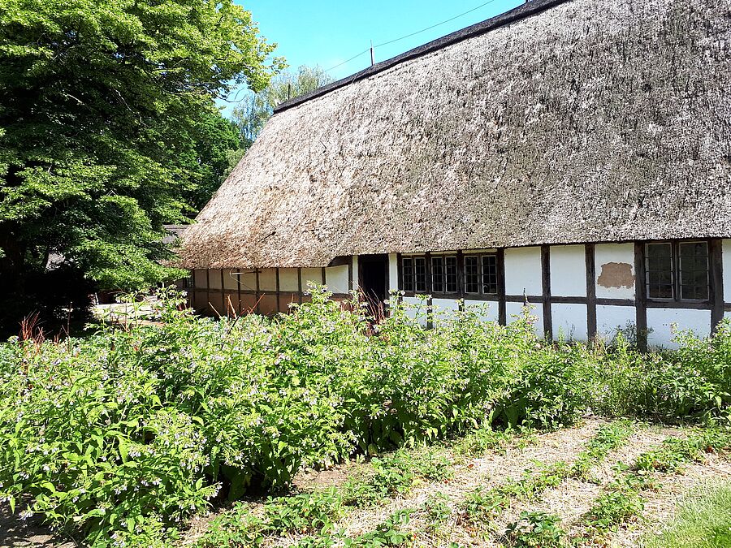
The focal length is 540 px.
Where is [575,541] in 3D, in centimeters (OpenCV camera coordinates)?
(130, 166, 333)

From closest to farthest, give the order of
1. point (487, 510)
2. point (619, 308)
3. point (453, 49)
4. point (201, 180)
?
point (487, 510) → point (619, 308) → point (453, 49) → point (201, 180)

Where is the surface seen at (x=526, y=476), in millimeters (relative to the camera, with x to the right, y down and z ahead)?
(1255, 1574, 4191)

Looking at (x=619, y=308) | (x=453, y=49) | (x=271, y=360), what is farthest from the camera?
(x=453, y=49)

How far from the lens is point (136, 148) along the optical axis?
12.5m

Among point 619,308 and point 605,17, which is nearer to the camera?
point 619,308

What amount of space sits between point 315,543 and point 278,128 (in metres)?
16.8

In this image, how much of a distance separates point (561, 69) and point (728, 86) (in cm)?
309

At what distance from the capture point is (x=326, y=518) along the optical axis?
3.72m

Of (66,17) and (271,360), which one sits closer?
(271,360)

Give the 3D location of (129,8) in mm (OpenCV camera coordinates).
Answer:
(-4704, -5295, 10734)

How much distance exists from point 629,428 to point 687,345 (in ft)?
4.40

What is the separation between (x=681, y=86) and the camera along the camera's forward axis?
859 centimetres

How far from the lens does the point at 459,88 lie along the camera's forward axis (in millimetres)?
12422

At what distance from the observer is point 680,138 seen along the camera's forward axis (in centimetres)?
812

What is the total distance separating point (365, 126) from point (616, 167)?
291 inches

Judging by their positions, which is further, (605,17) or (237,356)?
(605,17)

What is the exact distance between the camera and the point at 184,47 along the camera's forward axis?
1152 centimetres

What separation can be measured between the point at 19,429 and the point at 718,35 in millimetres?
10704

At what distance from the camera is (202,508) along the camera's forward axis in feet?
12.2

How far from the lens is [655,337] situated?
8.21m

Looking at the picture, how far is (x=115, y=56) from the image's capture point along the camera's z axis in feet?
37.1

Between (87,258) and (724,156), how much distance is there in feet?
36.1
